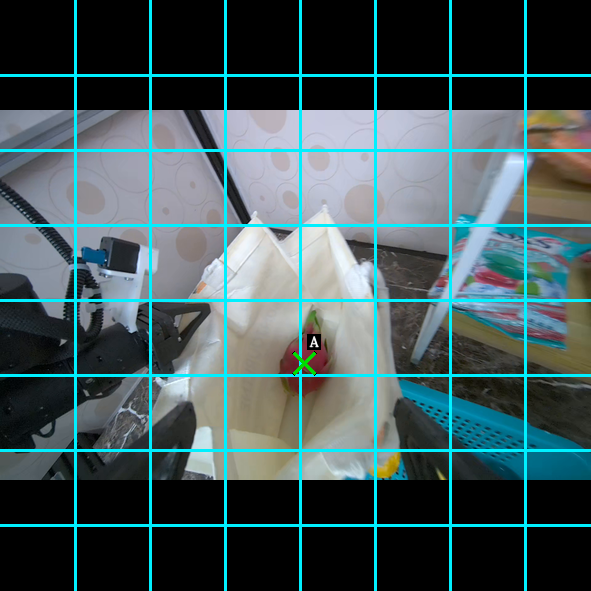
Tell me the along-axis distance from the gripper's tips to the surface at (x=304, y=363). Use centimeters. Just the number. 21.4
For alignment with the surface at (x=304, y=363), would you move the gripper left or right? right
